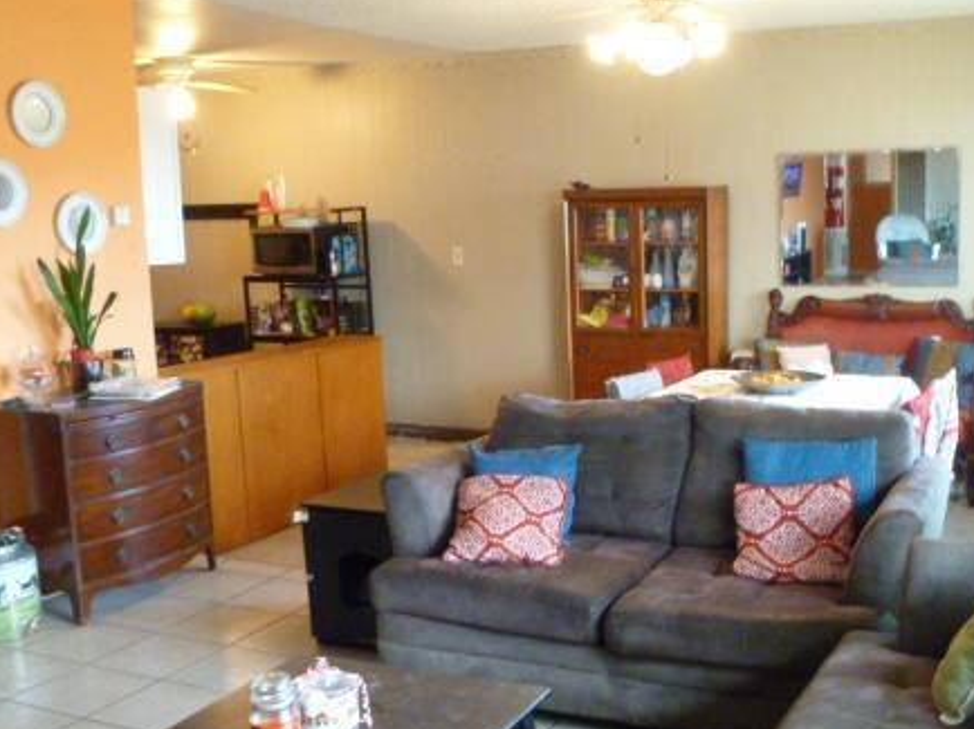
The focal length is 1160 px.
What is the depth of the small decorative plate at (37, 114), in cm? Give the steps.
Opposite edges: (37, 79), (37, 148)
Real size ~ 26.9 cm
Size in the image = 148 - 79 = 69 px
Depth = focal length * real size / size in the image = 1160 * 26.9 / 69 = 452.2 cm
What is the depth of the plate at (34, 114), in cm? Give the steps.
Opposite edges: (37, 79), (37, 148)
Real size ~ 26.8 cm
Size in the image = 148 - 79 = 69 px
Depth = focal length * real size / size in the image = 1160 * 26.8 / 69 = 450.6 cm
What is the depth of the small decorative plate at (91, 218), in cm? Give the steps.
Opposite edges: (87, 192), (87, 251)
Real size ~ 23.5 cm
Size in the image = 251 - 192 = 59 px
Depth = focal length * real size / size in the image = 1160 * 23.5 / 59 = 462.0 cm
